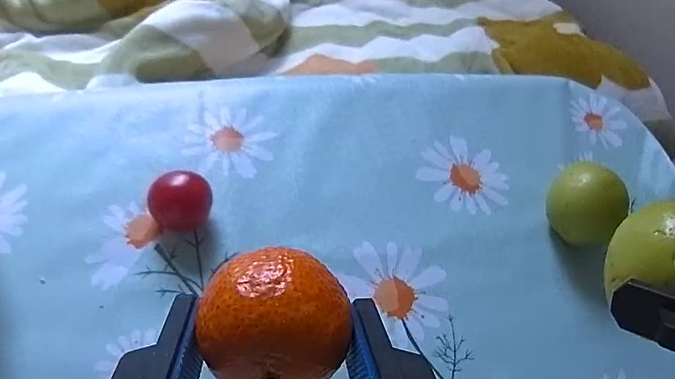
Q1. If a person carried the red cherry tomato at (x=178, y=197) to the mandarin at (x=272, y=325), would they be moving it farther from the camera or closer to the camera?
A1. Closer

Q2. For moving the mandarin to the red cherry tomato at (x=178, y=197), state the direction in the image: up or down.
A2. Up

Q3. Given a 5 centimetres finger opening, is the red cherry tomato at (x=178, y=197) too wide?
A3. Nope

